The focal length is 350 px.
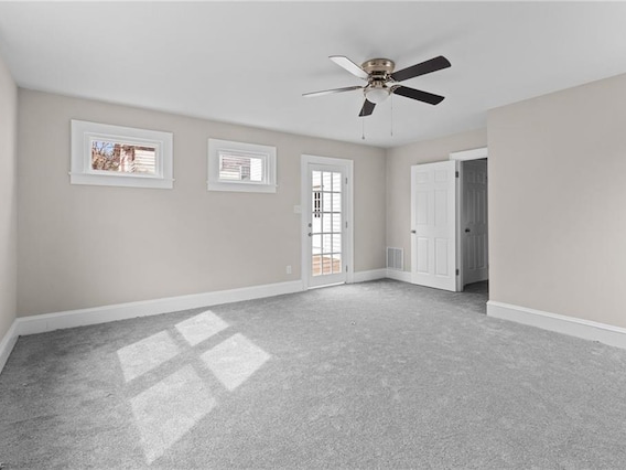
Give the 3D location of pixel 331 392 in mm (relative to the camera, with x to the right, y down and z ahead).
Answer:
(125, 1066, 2386)

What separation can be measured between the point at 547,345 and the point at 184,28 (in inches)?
158

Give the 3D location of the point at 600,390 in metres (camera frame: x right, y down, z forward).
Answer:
(1.98, 1.07, 2.39)

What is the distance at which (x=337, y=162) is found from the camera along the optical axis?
6.06 m

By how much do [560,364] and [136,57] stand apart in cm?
429

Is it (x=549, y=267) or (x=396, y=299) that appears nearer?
(x=549, y=267)

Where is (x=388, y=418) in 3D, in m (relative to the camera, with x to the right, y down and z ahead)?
(0.45, 1.08, 2.06)

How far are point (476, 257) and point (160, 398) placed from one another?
5702 mm

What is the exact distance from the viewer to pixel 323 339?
3442 mm

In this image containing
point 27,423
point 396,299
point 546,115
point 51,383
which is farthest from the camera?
point 396,299

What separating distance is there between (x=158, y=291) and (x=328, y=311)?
2.14 m

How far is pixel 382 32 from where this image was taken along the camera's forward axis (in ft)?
8.25

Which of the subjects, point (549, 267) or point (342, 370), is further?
point (549, 267)

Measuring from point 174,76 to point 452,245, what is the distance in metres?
4.48

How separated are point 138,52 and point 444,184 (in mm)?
4555

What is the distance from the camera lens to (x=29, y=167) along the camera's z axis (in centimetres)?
366

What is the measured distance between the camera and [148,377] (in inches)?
104

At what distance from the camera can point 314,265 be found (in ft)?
19.3

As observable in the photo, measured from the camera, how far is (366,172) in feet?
21.2

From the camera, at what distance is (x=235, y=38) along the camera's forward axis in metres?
2.62

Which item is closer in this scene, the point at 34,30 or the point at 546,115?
the point at 34,30

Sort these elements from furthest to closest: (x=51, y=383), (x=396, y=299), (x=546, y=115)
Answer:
(x=396, y=299)
(x=546, y=115)
(x=51, y=383)

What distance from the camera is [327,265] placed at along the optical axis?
19.9 ft
